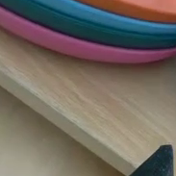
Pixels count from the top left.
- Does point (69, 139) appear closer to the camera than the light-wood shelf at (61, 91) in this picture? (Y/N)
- N
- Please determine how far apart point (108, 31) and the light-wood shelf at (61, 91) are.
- About 4.1 cm
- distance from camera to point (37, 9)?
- About 15.8 cm
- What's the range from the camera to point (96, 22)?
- About 16.0 cm
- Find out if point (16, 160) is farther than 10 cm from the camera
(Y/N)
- Y
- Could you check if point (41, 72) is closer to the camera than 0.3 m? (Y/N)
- Y
